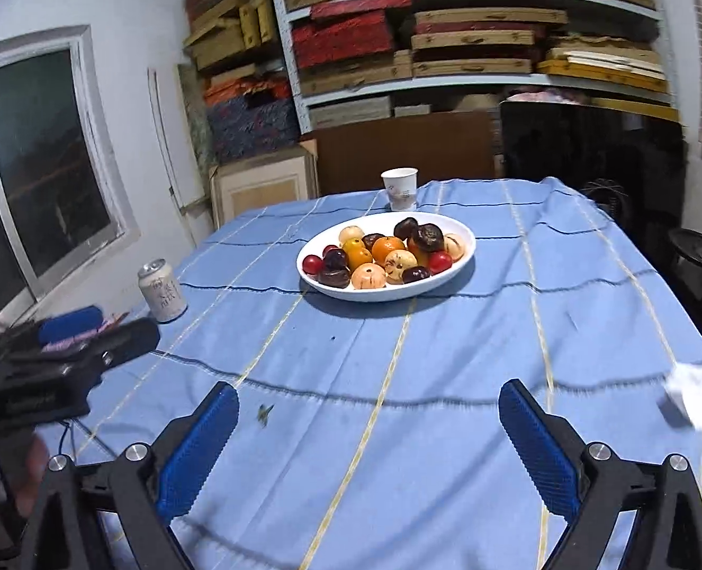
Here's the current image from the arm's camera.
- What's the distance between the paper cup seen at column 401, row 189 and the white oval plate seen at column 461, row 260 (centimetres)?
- approx. 29.3 cm
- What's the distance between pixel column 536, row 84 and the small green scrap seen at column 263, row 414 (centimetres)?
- approx. 155.9 cm
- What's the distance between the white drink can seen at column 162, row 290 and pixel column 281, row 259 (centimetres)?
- approx. 21.8 cm
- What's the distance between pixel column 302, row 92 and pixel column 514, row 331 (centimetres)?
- approx. 150.2 cm
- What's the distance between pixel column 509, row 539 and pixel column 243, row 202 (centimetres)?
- approx. 173.2 cm
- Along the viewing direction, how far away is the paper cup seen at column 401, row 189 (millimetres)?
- approx. 624 mm
